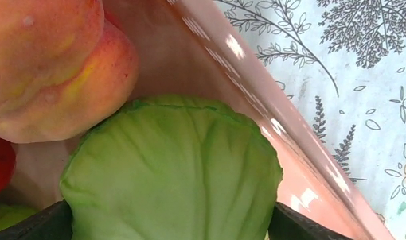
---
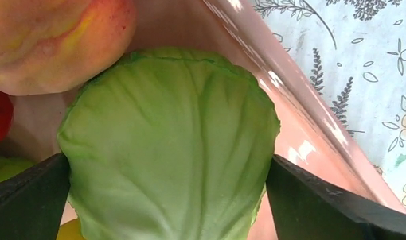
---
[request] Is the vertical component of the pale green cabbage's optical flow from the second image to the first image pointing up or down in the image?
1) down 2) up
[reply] 1
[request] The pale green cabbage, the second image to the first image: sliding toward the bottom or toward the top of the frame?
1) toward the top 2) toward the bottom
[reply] 2
